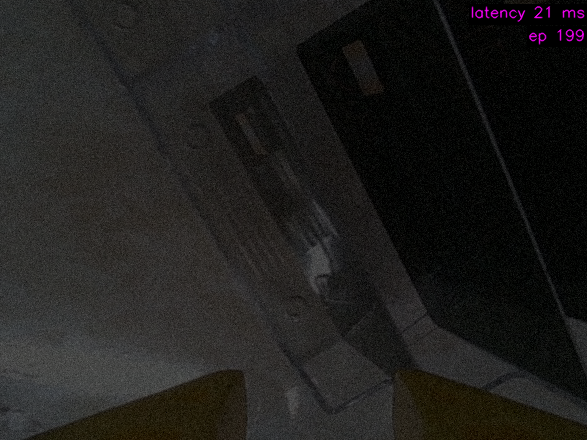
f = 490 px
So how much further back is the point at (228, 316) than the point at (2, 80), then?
25 millimeters
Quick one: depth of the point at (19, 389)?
149 millimeters
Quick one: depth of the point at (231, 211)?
149 millimeters
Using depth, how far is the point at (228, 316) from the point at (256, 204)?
37 millimeters
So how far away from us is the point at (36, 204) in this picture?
139 millimeters
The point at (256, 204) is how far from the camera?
149 millimeters
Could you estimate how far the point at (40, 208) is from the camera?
139 millimeters
